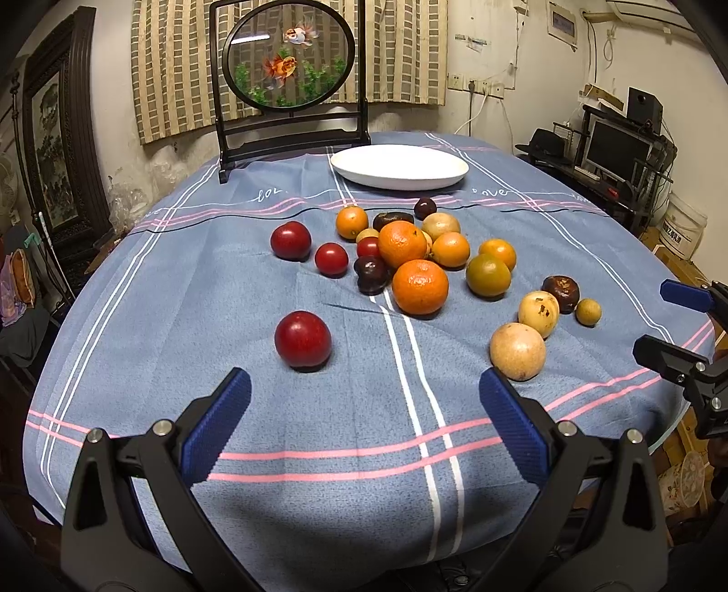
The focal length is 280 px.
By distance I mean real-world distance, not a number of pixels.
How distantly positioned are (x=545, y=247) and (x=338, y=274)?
0.261 metres

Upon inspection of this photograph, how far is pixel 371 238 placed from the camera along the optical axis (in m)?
0.265

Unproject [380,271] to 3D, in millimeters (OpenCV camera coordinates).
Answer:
(14, -15, 239)

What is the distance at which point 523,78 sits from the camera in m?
1.013

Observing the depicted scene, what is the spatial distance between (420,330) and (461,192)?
1.064 feet

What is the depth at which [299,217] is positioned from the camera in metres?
0.357

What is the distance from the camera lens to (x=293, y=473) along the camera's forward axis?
0.121 meters

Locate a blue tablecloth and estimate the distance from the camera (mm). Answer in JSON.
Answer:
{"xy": [228, 292], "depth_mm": 245}

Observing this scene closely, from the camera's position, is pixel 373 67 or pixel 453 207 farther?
pixel 373 67

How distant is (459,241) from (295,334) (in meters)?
0.181

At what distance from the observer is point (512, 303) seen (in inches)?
9.07

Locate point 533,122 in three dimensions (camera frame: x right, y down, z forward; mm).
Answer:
(974, -951, 1175)

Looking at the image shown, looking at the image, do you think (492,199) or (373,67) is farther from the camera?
(373,67)

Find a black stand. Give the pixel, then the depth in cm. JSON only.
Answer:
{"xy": [289, 68], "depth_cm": 46.5}

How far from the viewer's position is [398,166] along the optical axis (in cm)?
52.5

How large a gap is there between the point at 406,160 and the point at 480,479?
0.570m

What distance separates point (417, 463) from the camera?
0.120 metres

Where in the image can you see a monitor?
(619,150)

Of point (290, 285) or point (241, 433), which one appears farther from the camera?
point (290, 285)

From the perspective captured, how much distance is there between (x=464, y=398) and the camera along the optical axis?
15.3 cm

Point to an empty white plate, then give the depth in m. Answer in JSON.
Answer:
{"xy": [399, 166], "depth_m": 0.521}
